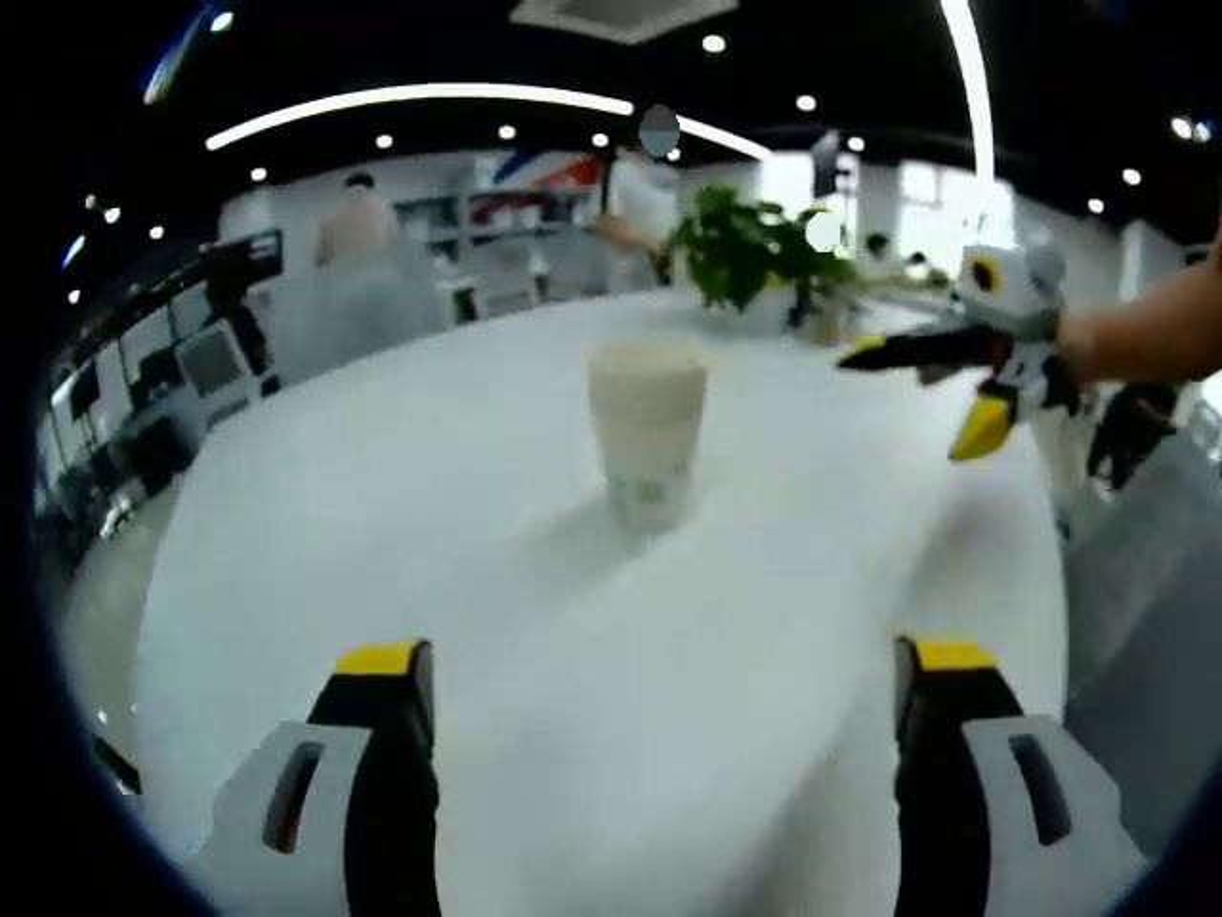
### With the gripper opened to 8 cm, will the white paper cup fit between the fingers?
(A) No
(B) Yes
B

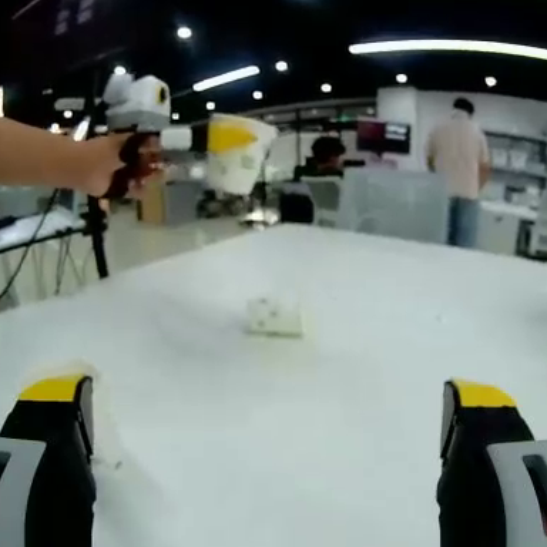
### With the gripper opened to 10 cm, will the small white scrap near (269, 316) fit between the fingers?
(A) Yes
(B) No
A

